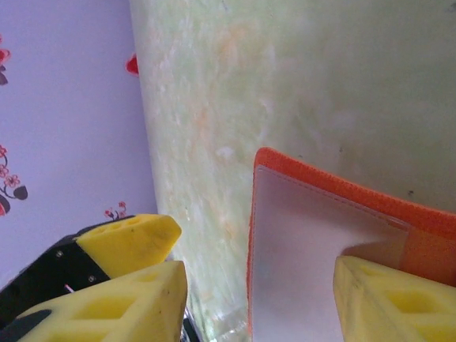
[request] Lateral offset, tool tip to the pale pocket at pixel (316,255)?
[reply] Right 0.019 meters
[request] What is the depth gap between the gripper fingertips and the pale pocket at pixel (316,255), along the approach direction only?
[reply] ~0.011 meters
